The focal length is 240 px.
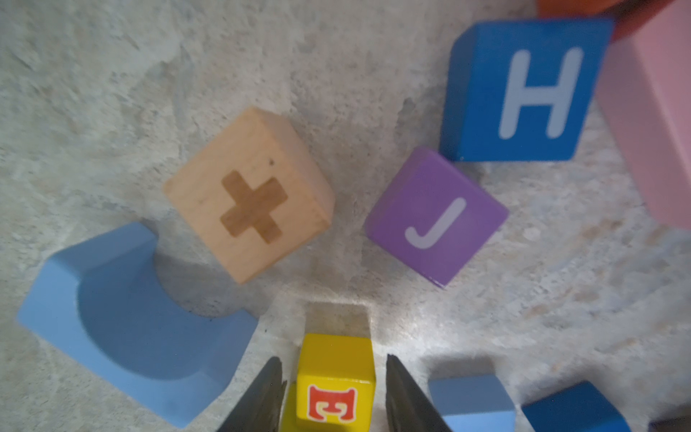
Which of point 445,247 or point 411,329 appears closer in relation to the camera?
point 445,247

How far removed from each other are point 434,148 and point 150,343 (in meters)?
0.113

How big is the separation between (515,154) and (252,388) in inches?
3.84

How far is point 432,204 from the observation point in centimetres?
6.8

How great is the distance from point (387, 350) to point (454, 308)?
0.107 ft

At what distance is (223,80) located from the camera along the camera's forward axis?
0.241ft

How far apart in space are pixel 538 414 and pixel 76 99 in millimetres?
207

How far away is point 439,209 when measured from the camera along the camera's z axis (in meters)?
0.068

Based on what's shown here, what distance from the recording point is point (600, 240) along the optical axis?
8.1cm

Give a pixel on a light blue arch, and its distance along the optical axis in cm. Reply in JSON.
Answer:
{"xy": [123, 318], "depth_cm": 8.1}

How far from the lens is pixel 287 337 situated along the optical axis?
0.104 meters

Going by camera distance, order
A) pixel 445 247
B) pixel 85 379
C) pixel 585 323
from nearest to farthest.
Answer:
pixel 445 247 → pixel 585 323 → pixel 85 379

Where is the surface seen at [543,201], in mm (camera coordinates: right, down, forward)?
(68, -8, 79)

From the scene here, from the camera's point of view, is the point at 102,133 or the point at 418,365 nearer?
the point at 102,133

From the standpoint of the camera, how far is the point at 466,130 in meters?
0.062

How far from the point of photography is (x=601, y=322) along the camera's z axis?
3.61 inches

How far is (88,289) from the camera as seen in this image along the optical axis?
6.9 cm

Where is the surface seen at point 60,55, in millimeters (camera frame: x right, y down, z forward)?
(-84, -50, 74)
